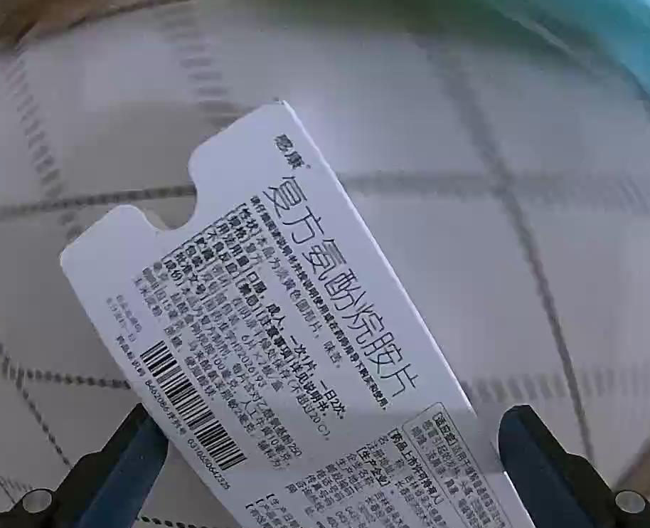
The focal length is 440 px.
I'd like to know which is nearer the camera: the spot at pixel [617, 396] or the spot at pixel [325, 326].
The spot at pixel [325, 326]
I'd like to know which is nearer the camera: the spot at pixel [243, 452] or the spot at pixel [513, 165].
The spot at pixel [243, 452]
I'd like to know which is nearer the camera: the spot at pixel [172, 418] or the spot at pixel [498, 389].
The spot at pixel [172, 418]
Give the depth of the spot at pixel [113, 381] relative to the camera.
About 13.4 cm
